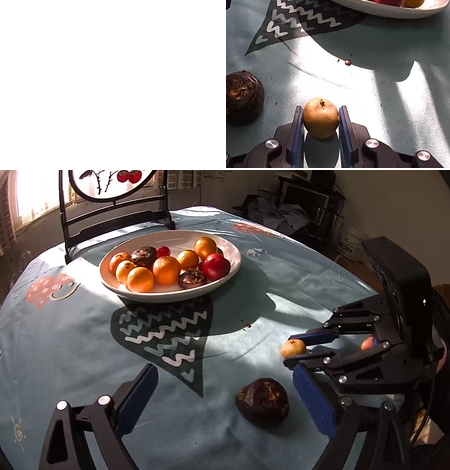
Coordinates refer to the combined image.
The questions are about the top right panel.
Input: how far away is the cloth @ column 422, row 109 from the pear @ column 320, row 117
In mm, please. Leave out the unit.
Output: 90
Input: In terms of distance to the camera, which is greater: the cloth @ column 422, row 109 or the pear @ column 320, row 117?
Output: cloth
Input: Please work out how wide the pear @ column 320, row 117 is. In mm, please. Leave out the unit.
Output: 23
